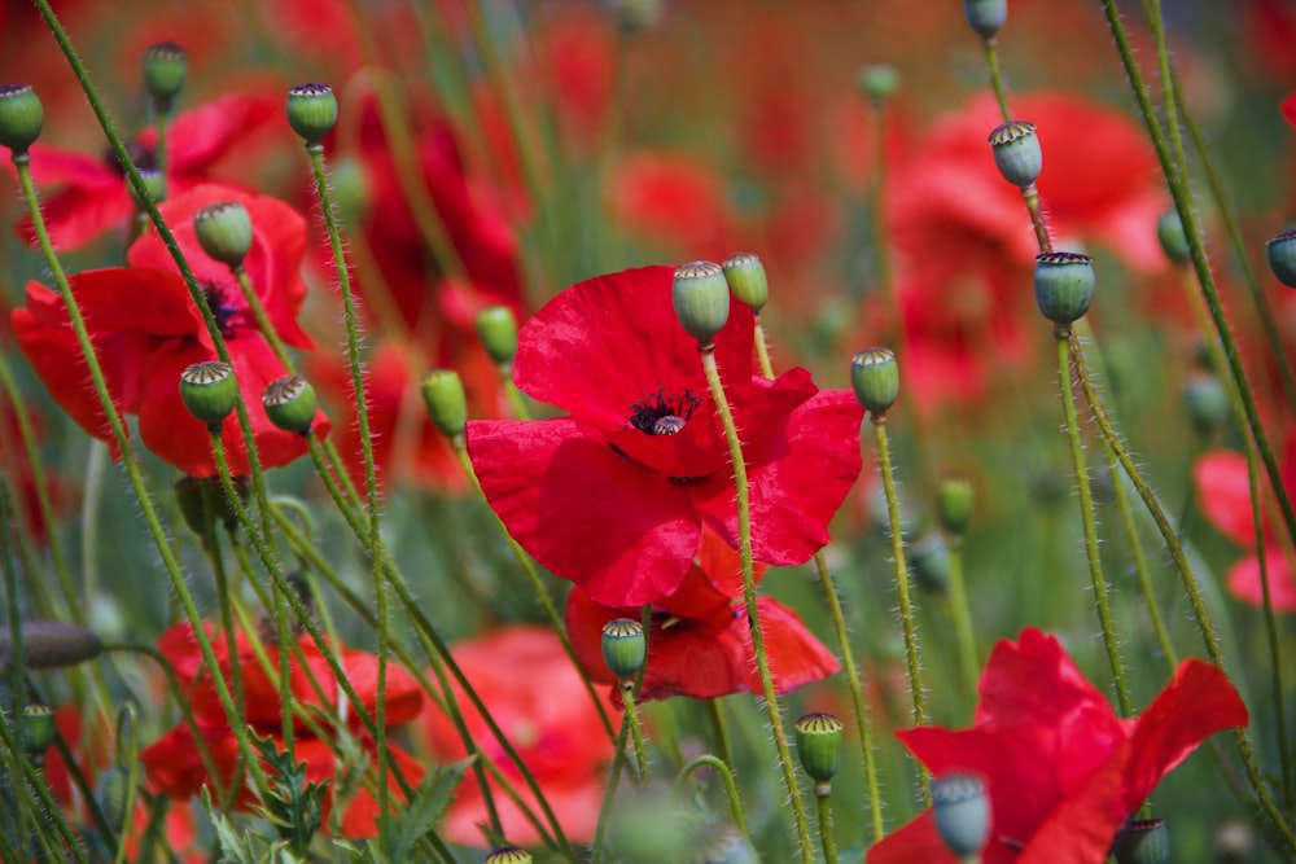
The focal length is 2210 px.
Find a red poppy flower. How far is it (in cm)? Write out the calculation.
Location: (651, 477)
Edge pixels: (472, 422), (857, 473)
Size in pixels = √((857 - 472)² + (473 - 422)²) = 388 px
Actual size ≈ 7.8 cm
Distance = focal length × actual size / size in pixels = 2210 × 7.8 / 388 = 44.4 cm
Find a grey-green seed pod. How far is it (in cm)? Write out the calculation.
Location: (700, 299)
Edge pixels: (696, 261), (705, 345)
Size in pixels = √((705 - 696)² + (345 - 261)²) = 84 px
Actual size ≈ 1.6 cm
Distance = focal length × actual size / size in pixels = 2210 × 1.6 / 84 = 42.1 cm
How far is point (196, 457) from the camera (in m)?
0.47
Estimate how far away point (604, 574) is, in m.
0.43
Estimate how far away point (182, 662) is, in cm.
50.0
